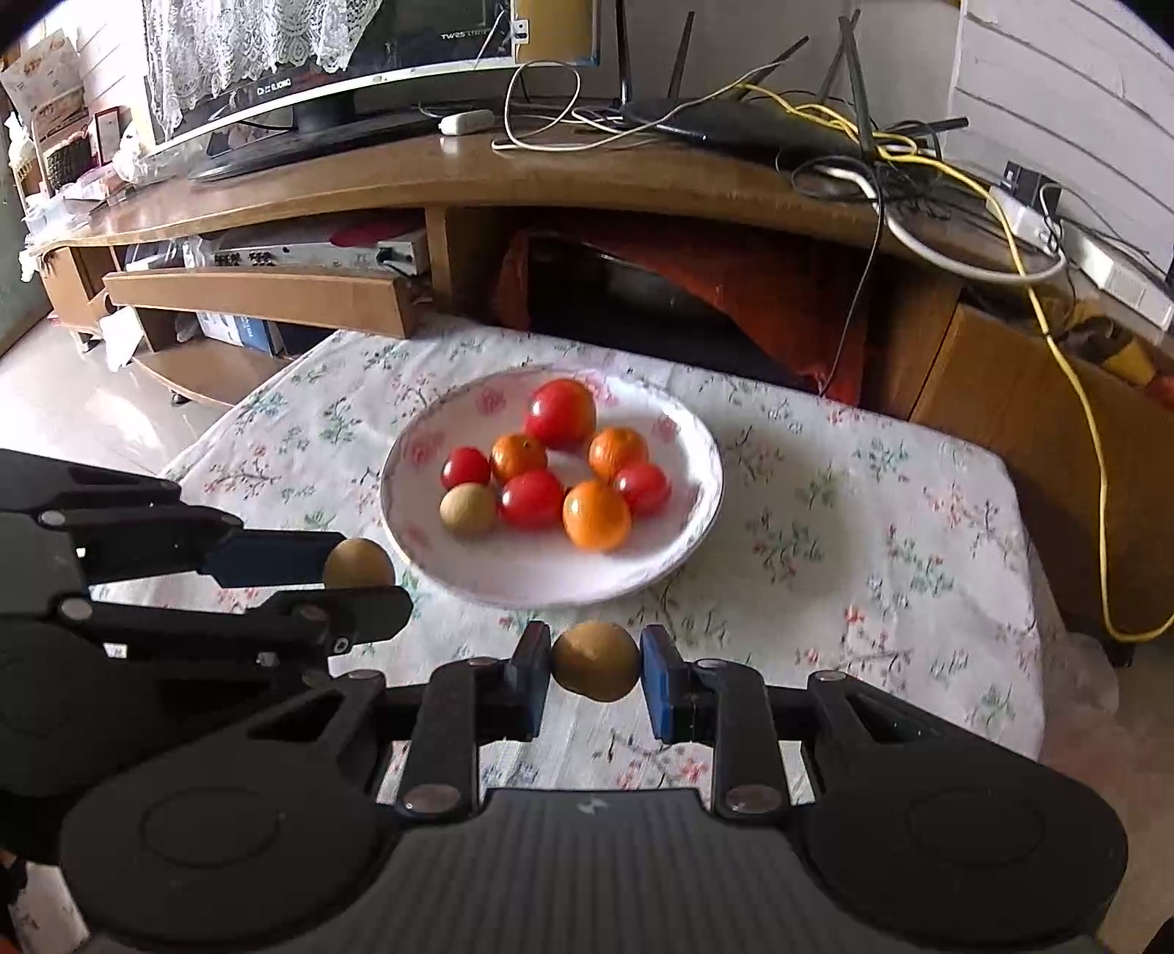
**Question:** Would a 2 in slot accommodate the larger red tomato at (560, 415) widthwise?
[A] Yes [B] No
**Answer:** [A] Yes

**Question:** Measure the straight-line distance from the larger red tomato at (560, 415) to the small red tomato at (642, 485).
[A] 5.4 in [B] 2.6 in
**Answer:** [B] 2.6 in

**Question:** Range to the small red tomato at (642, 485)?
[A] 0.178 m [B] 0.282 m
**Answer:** [B] 0.282 m

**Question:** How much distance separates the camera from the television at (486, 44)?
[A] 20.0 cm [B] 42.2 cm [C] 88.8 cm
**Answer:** [B] 42.2 cm

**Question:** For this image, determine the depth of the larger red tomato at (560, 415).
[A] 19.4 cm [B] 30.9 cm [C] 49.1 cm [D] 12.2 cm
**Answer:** [B] 30.9 cm

